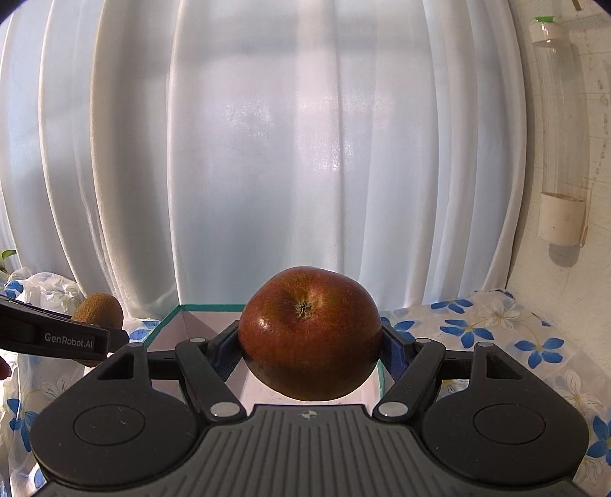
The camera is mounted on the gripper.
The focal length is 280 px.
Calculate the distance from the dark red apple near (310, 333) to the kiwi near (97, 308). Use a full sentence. The estimated distance from the kiwi near (97, 308) to the dark red apple near (310, 333) is 0.173 m.
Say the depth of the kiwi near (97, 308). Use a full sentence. The depth of the kiwi near (97, 308) is 0.169 m.
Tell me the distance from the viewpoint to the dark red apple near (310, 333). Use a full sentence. The dark red apple near (310, 333) has a depth from the camera of 0.100 m.
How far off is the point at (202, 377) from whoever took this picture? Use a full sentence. Along the camera's viewing axis, the point at (202, 377) is 0.070 m out.
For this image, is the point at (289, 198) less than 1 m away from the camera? Yes.
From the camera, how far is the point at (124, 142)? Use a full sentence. The point at (124, 142) appears at a camera distance of 0.384 m.
